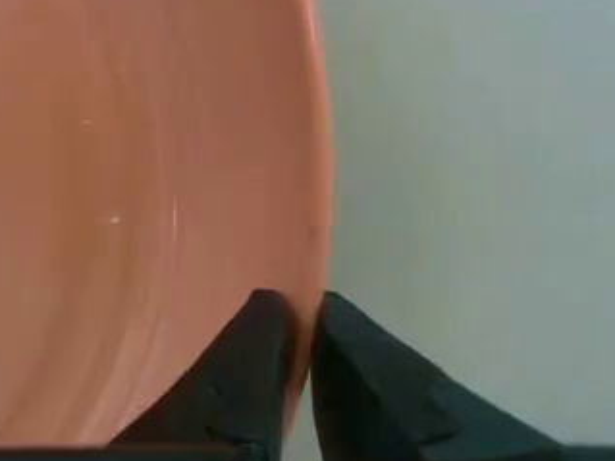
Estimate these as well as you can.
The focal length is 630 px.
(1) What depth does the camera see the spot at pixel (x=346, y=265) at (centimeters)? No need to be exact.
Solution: Approximately 17 centimeters
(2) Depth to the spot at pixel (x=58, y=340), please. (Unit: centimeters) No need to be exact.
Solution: Approximately 14 centimeters
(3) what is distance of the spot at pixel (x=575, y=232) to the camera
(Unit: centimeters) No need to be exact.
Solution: Approximately 19 centimeters
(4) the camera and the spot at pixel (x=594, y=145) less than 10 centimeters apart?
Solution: No
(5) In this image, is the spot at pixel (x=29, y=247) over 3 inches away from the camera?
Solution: Yes
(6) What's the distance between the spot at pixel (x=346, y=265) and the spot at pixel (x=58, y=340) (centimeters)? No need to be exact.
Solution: Approximately 8 centimeters
